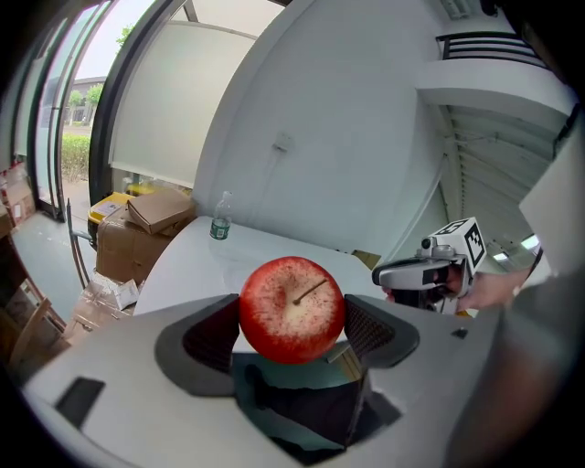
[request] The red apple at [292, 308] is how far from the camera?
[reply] 7.3cm
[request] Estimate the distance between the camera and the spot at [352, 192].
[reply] 93.4cm
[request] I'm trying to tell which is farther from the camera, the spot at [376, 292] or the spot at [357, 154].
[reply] The spot at [357, 154]
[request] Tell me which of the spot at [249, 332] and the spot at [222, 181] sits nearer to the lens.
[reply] The spot at [249, 332]
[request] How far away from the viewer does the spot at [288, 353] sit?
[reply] 6.3cm
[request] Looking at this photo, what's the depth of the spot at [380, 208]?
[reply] 113.5cm
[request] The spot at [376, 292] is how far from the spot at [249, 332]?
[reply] 80.4cm
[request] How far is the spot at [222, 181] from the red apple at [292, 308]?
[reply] 74.5cm
